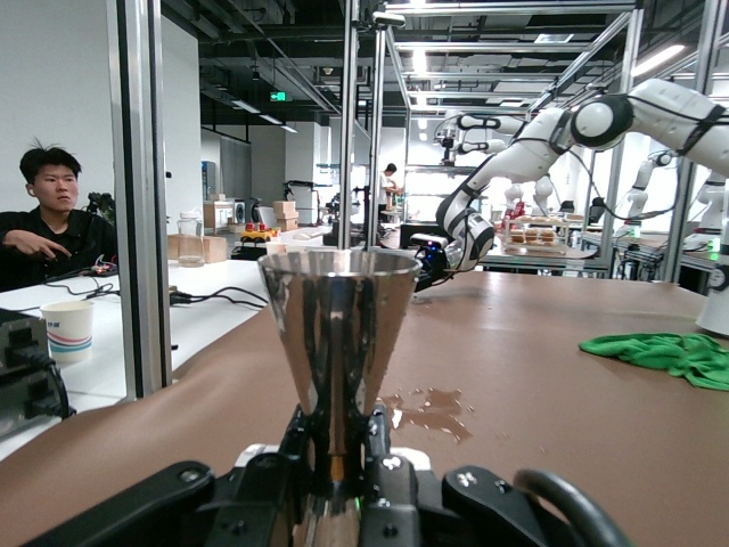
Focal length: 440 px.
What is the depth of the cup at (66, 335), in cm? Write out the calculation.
Real span ≈ 9.2 cm
Opposite edges: (66, 302), (66, 362)
Span in the image = 362 - 302 = 60 px
Distance from the camera = focal length × real span / span in the image = 440 × 9.2 / 60 = 67.5 cm
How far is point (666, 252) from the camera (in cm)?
153.8
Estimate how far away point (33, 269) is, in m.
1.34
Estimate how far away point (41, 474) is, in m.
0.38
